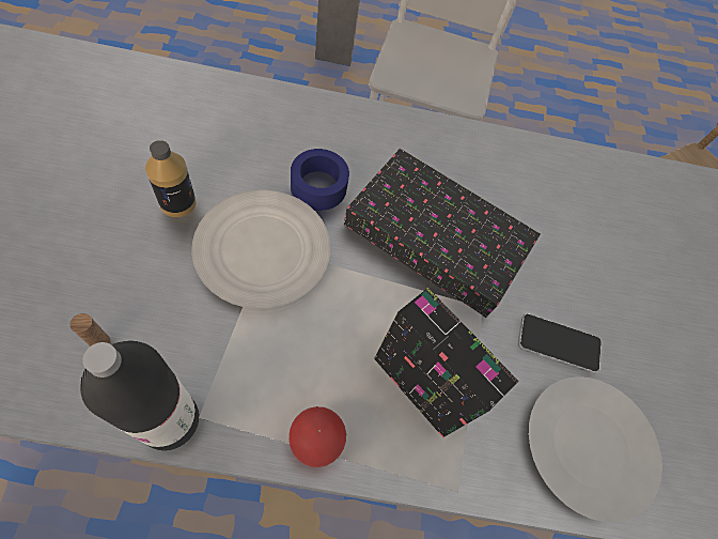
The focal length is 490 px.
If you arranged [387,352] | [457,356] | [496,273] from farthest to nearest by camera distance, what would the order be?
[496,273] → [387,352] → [457,356]

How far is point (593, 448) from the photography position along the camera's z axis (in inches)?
31.53

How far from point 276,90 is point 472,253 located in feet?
1.852

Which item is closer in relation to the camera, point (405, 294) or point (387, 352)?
point (387, 352)

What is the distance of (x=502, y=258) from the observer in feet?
2.899

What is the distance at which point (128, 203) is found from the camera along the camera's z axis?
0.904 metres

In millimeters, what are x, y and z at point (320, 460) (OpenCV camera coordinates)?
(-54, 264, 685)

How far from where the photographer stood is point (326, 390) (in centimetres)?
79.1

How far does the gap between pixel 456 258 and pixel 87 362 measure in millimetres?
600

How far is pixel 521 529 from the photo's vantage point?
5.238 feet

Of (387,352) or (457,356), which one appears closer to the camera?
(457,356)

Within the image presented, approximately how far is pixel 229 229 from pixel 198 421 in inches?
13.36

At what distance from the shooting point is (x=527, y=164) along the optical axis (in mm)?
1072

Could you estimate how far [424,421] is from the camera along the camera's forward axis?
788 mm

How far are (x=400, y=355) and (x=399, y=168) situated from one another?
0.390 meters

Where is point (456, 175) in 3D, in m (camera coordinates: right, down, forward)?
(0.204, -0.195, 1.032)

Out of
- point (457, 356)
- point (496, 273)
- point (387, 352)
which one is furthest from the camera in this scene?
point (496, 273)

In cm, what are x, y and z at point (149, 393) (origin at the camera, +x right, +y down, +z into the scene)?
(-22.2, 13.1, 52.3)

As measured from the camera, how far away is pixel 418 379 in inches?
28.42

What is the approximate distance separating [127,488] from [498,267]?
1.327 metres

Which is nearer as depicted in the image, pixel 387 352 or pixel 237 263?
pixel 387 352

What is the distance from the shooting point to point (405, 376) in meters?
0.758

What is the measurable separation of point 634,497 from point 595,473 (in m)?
0.062
